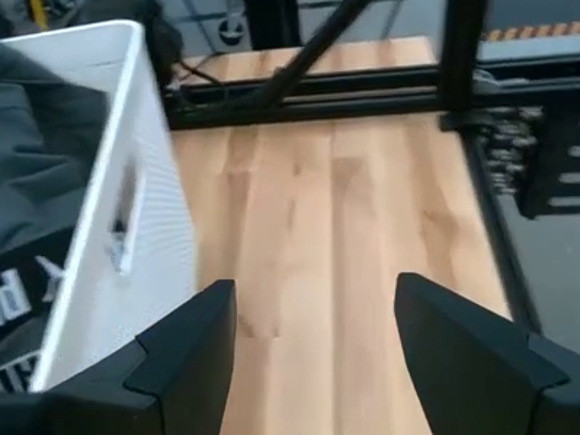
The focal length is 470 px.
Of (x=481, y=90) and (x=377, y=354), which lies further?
(x=481, y=90)

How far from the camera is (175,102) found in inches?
23.97

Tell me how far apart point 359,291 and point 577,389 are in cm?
35.9

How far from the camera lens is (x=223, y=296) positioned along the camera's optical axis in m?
0.093

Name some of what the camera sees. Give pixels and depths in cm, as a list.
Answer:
- white bin (122,172): 27.9 cm

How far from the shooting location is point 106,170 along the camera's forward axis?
25.5cm

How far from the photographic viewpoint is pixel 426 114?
1.880ft

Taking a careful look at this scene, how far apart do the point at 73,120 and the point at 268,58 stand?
0.396m

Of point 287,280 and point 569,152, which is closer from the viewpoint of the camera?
point 287,280

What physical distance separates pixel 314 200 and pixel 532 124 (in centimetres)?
29.5

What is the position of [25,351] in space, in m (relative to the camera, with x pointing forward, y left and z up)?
(0.299, 0.172, -0.087)

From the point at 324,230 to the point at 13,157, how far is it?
276 millimetres

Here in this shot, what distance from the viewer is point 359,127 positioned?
1.875 feet

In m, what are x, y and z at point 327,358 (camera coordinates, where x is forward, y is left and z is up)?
(0.379, -0.030, -0.113)

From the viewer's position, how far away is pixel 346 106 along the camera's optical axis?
58.1 centimetres

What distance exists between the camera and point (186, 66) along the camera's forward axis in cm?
66.0

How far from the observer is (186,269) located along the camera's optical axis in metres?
0.421
